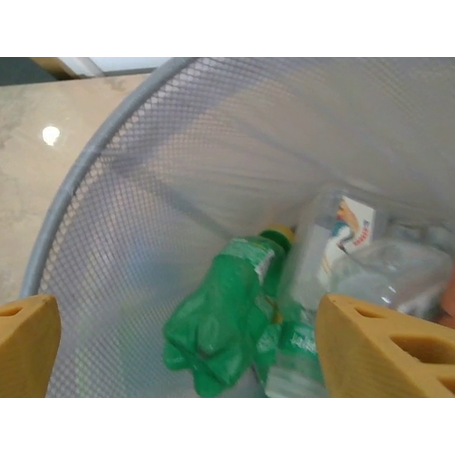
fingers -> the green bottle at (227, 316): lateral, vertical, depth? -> Right by 0.024 m; down by 0.095 m; forward by 0.086 m
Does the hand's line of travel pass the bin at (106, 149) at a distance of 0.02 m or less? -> No
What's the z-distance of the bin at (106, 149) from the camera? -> 0.168 m
